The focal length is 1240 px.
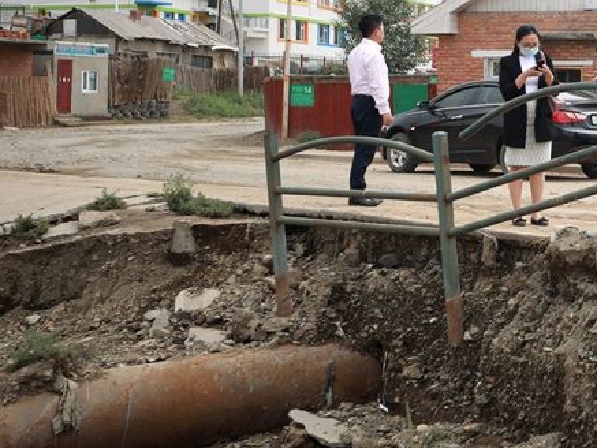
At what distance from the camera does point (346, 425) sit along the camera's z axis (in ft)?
24.4

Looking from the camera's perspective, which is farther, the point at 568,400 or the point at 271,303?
the point at 271,303

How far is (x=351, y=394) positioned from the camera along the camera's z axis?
7.80 m

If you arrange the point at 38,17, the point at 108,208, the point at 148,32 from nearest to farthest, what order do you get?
1. the point at 108,208
2. the point at 148,32
3. the point at 38,17

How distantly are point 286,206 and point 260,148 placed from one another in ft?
50.9

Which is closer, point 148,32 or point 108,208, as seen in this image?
point 108,208

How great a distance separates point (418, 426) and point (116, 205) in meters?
4.44

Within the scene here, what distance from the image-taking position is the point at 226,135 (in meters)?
29.6

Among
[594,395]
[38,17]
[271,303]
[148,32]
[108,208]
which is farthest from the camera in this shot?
[38,17]

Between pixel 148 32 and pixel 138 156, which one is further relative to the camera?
pixel 148 32

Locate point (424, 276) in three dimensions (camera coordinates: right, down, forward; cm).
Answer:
(80, 34, 791)

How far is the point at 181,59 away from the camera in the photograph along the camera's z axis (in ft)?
185

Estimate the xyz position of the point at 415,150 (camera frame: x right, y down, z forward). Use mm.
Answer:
(716, -445, 7551)

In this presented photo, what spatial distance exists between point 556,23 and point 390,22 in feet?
67.6

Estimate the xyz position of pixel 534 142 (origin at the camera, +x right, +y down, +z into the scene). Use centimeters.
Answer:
(165, -57, 862)

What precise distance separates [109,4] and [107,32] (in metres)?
20.6

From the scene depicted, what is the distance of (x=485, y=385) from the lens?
694cm

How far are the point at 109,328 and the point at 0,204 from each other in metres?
3.49

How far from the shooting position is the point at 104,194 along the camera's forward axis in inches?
433

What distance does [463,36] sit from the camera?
23.4 meters

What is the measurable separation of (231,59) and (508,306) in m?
57.0

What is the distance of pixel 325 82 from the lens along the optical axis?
25.8m

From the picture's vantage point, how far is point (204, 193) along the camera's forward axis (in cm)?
1190
